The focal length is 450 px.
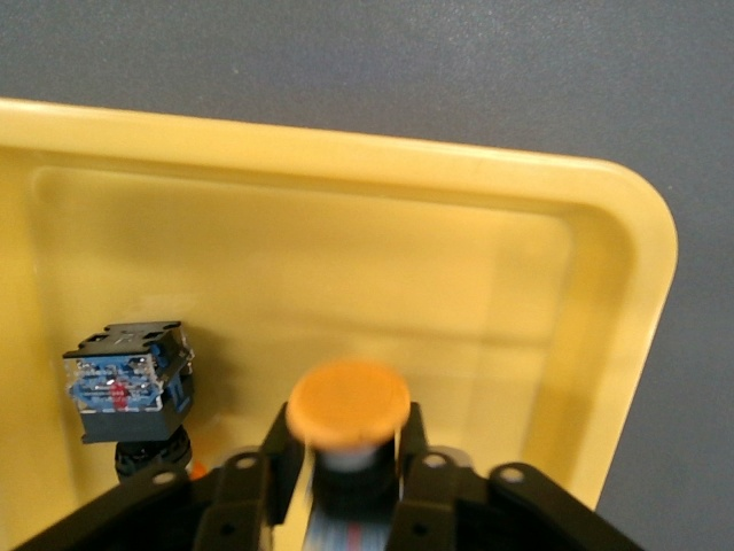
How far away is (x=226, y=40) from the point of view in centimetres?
15.7

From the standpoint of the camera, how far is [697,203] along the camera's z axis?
0.575 ft

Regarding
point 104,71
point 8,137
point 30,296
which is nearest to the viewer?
point 8,137

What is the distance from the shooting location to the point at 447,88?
0.532 feet

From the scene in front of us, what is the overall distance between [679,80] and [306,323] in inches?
6.70

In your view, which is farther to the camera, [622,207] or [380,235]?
[380,235]

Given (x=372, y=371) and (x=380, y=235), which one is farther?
(x=380, y=235)

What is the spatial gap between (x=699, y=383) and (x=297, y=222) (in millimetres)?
195

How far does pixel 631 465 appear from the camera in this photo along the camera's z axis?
0.713ft

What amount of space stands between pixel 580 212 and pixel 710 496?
0.579 ft

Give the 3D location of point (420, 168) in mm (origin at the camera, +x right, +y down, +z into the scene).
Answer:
(16, -35, 143)

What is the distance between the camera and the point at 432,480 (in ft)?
0.355

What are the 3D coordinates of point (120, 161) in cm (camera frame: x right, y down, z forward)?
(-9.4, -4.3, 16.5)

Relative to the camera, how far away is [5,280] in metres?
0.172

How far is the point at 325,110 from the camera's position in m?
0.165

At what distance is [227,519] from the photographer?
0.088 m

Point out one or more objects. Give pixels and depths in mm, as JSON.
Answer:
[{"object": "orange-yellow capped button", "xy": [349, 402], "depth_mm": 137}]

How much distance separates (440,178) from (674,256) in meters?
0.085
